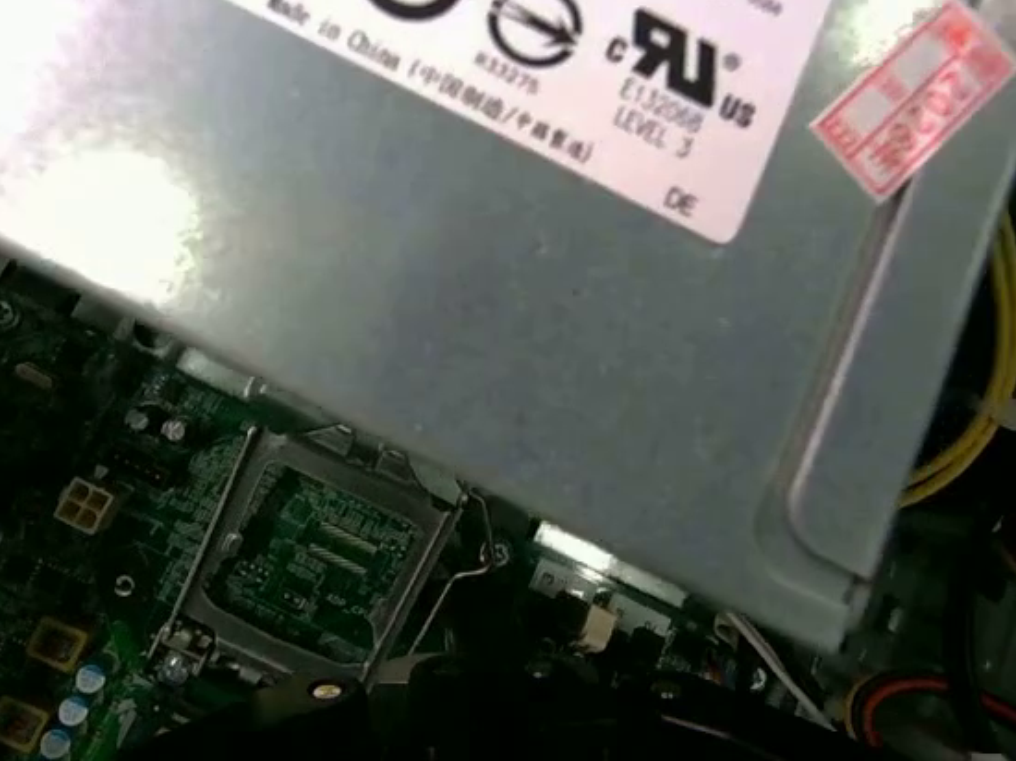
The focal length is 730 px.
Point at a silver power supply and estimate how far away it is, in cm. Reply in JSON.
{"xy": [403, 283], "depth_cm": 4.2}
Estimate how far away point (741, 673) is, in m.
0.18
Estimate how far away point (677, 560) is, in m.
0.04
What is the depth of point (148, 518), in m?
0.17
